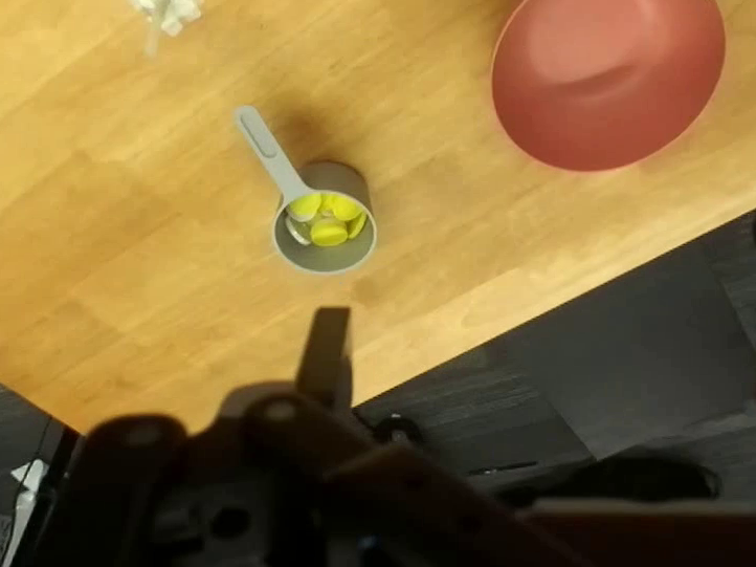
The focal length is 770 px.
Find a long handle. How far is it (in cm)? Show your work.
Position in the image: (250, 123)
Edges: (238, 108), (299, 197)
Apparent span = sqrt((299 - 238)^2 + (197 - 108)^2) = 108 px
Real span: about 8.2 cm
Depth = focal length * real span / apparent span = 770 * 8.2 / 108 = 58.5 cm
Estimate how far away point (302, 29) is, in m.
0.58
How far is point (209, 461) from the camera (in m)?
0.11
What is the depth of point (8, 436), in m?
1.97
